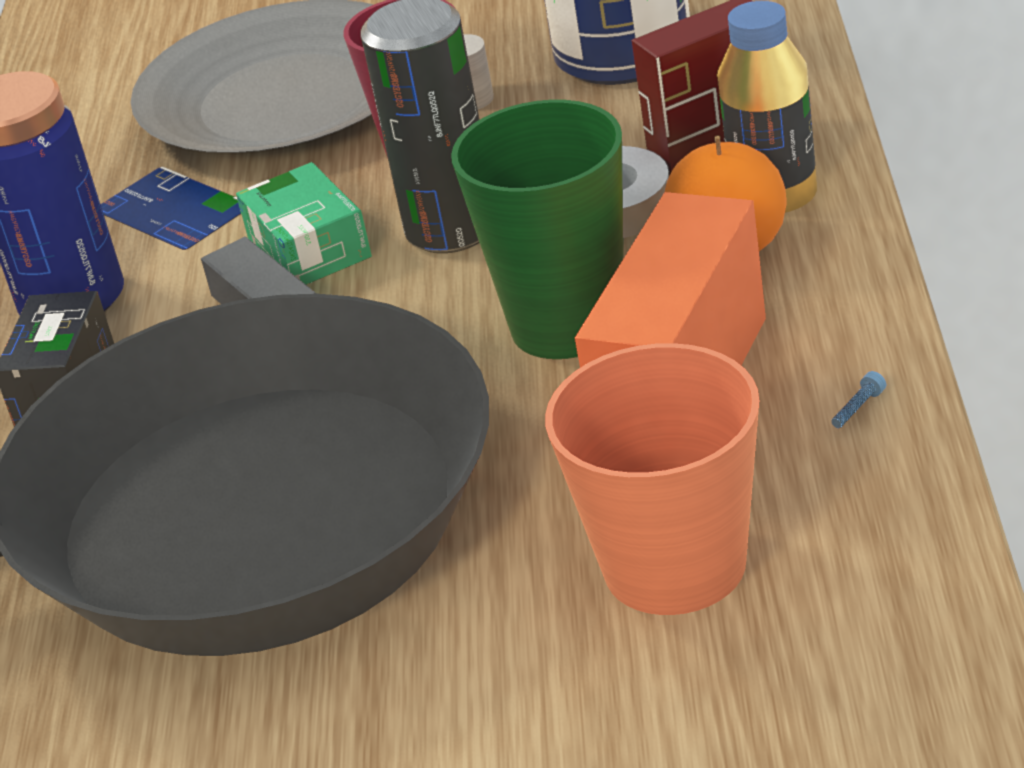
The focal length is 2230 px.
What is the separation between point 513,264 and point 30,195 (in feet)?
0.878

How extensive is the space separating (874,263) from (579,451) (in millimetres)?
259

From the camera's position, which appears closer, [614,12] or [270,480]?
[270,480]

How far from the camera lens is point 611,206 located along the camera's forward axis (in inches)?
43.00

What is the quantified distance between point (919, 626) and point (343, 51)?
2.095 ft

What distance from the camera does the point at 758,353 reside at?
1116 millimetres

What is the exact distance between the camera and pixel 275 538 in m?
1.053

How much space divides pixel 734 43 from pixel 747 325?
16.0cm

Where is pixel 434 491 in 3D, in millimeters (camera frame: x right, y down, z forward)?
(-37, 51, 1063)

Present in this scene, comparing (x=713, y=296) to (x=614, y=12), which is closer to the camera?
(x=713, y=296)

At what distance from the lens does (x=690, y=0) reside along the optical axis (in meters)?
1.422

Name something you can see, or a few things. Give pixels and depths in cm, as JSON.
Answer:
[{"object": "box", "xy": [305, 223], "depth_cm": 121.9}, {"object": "bolt", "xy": [868, 389], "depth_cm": 106.8}]

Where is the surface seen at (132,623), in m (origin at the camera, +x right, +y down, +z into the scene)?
(-0.165, 0.104, 0.969)

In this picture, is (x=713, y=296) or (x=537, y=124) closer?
(x=713, y=296)

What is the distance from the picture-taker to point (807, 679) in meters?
0.933

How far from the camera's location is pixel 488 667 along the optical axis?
96.8 cm

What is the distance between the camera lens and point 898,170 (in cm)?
268.9

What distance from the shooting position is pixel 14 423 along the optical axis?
3.806ft
